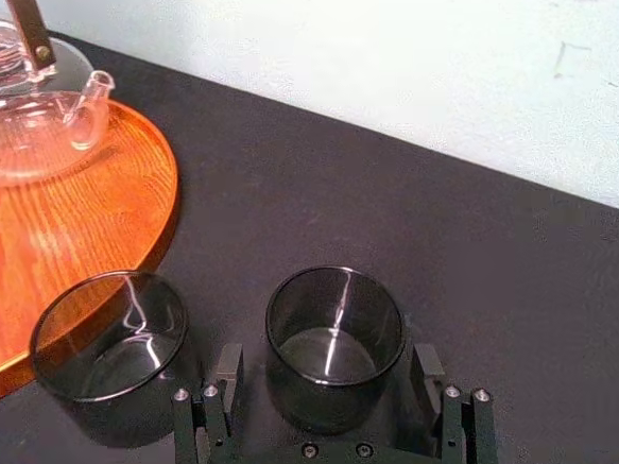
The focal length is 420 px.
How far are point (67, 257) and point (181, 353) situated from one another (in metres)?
0.151

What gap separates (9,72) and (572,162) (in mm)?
454

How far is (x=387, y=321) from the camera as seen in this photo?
22.0 centimetres

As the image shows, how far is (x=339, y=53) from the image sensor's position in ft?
1.323

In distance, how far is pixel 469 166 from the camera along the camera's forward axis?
15.56 inches

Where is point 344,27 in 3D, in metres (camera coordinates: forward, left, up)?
(0.384, -0.032, 0.190)

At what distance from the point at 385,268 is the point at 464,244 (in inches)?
2.78

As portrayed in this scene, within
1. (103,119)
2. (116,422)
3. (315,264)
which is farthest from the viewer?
(103,119)

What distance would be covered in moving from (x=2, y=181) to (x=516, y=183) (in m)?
0.424

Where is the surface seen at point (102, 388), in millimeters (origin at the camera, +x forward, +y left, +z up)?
(222, 110, -83)

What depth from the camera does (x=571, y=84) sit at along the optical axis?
0.332 m

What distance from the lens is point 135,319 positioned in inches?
9.01

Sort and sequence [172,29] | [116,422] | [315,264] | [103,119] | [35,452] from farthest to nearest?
[172,29], [103,119], [315,264], [35,452], [116,422]

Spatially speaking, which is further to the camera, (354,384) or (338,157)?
(338,157)

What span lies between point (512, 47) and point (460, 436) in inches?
12.35

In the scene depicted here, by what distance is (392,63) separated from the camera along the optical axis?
1.267 ft

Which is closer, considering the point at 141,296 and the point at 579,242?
the point at 141,296

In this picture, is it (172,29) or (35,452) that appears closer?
(35,452)

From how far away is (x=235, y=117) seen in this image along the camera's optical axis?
0.433m

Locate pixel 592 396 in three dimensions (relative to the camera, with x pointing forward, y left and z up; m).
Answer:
(0.238, -0.164, -0.095)

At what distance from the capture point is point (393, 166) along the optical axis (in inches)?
15.25

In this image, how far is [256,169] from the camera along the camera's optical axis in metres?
0.371

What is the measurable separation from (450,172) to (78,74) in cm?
32.3
